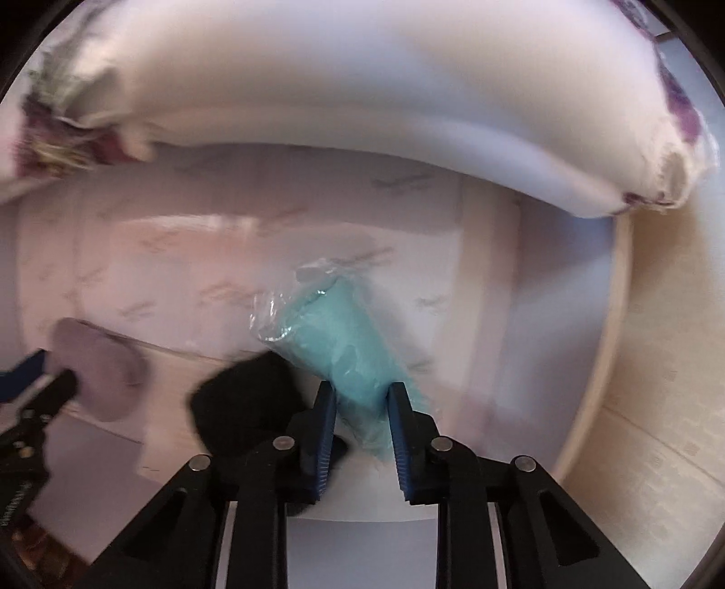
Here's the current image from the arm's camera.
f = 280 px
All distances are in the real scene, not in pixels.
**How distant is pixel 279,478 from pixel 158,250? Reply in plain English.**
Straight line: 13.8 centimetres.

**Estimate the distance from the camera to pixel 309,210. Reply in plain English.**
The depth is 13.4 centimetres.

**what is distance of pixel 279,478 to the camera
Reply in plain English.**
Close to 6.4 centimetres.

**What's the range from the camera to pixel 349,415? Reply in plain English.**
About 11.8 centimetres from the camera.

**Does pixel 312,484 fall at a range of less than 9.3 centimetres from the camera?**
yes

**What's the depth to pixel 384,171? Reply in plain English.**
Pixel 384,171 sits about 13.6 centimetres away.

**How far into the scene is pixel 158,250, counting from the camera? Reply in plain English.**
12.5 centimetres, roughly.

